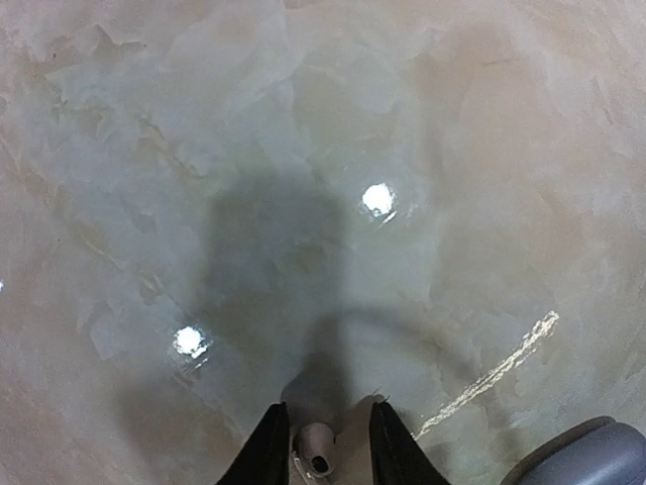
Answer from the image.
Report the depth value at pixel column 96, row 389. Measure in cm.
Roughly 9.6 cm.
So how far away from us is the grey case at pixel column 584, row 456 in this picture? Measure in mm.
It's about 78 mm away.
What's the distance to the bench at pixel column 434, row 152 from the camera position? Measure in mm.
Around 92 mm.
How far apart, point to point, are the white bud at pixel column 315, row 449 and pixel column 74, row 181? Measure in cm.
Looks like 11.3 cm.
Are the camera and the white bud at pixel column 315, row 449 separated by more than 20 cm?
No.
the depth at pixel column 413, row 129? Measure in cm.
Pixel column 413, row 129 sits about 9.1 cm away.
